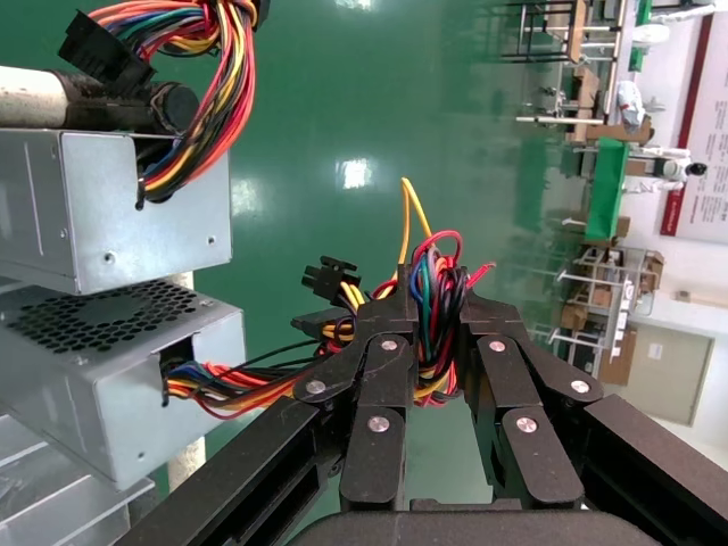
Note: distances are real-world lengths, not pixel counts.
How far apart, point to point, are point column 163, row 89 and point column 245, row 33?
About 8.7 centimetres apart.

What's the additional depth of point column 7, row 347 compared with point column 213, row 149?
Roughly 4.9 centimetres farther from the camera.

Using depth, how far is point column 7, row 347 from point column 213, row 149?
I get 17.1 centimetres.

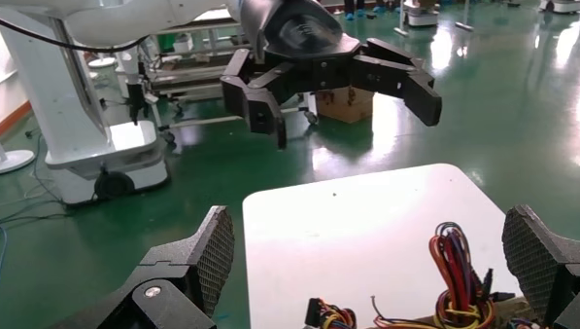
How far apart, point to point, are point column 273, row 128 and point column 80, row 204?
About 246.0 centimetres apart.

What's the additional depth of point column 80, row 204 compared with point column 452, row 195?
Roughly 146.4 centimetres farther from the camera.

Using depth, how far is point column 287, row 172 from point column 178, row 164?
I get 71.2 centimetres.

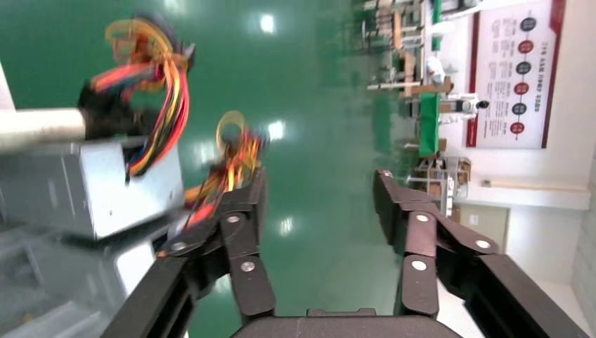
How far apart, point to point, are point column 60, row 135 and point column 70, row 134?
About 0.8 centimetres apart.

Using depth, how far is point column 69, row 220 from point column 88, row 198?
I get 3.4 centimetres.

